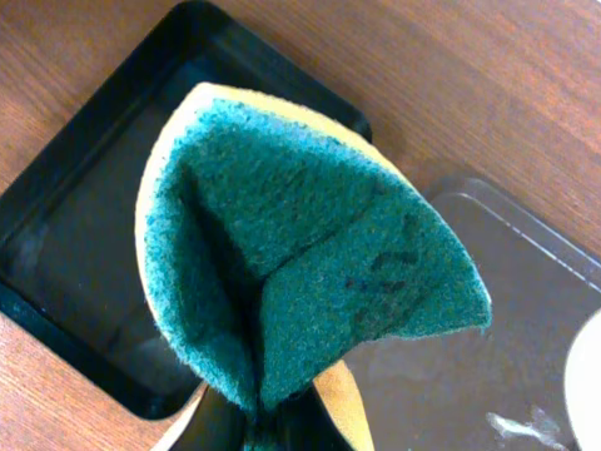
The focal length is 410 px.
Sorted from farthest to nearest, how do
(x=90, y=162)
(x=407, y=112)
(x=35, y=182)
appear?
(x=407, y=112) → (x=90, y=162) → (x=35, y=182)

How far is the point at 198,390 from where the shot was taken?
298 mm

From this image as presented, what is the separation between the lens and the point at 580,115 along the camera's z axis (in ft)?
1.350

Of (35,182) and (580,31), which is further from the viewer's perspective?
(580,31)

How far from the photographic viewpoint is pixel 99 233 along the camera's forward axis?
303mm

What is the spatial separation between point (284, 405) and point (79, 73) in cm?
35.2

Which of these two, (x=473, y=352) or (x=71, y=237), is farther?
(x=473, y=352)

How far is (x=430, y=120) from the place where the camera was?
380 millimetres

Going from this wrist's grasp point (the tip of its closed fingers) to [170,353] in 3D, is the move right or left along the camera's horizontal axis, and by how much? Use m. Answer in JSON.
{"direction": "left", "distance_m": 0.089}

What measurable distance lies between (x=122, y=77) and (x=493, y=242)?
0.335m

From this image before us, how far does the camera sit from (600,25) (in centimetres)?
43.6

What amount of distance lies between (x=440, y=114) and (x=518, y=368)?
0.752 ft

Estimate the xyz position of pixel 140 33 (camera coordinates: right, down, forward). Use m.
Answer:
(-0.139, -0.168, 0.342)

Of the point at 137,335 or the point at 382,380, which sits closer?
the point at 137,335

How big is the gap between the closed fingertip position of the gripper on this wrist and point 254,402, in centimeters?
2.5

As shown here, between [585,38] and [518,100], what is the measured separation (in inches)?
4.26

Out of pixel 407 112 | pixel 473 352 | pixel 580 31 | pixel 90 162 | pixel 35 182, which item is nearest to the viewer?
pixel 35 182

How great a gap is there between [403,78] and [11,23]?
34.6 centimetres

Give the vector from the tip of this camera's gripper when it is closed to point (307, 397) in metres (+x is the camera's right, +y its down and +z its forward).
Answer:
(0.010, -0.003, -0.021)

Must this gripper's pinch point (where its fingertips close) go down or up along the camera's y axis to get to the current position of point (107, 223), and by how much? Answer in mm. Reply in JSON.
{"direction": "up", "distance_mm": 36}

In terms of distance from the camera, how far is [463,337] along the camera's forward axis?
1.139 ft

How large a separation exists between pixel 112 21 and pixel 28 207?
0.177 meters

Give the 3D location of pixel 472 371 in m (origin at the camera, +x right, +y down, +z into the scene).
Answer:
(0.140, 0.119, 0.343)

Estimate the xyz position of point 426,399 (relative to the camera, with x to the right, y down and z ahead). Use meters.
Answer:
(0.100, 0.138, 0.332)

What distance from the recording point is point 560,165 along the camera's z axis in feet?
1.301

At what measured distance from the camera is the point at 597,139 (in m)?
0.410

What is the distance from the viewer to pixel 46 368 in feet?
0.929
